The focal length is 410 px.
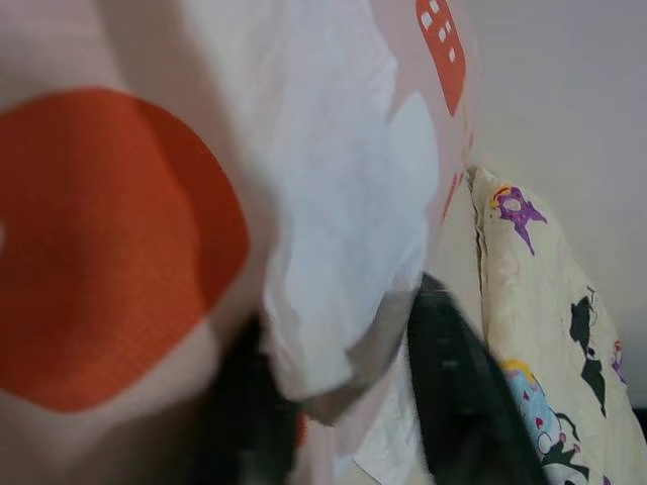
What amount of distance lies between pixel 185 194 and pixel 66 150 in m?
0.02

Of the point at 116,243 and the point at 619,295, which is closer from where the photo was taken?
the point at 116,243

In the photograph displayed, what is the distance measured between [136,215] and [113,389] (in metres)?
0.03

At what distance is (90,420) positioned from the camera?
0.07 m

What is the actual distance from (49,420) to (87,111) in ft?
0.16

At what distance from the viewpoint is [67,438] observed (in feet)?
0.21

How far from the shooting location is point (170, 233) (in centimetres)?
7.3

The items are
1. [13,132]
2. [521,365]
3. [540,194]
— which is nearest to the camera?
[13,132]

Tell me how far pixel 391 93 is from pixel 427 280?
2.36 inches

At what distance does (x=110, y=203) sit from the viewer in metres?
0.07

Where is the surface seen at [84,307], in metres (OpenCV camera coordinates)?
(-0.038, 0.010, 0.064)

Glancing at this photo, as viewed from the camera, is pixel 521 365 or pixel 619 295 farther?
pixel 619 295

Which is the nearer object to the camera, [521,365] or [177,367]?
[177,367]

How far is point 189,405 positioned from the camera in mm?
74

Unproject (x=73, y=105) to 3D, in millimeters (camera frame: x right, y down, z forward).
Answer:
(-40, -21, 65)

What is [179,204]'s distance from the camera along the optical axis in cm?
7.4

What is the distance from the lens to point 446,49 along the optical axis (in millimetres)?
182

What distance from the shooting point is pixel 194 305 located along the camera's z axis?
2.96 inches

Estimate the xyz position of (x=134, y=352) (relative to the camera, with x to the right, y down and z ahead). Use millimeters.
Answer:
(-32, 18, 68)

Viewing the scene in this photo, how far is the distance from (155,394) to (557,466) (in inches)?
23.83

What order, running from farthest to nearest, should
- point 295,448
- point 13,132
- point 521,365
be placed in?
point 521,365, point 295,448, point 13,132

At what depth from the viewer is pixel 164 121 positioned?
2.91 inches
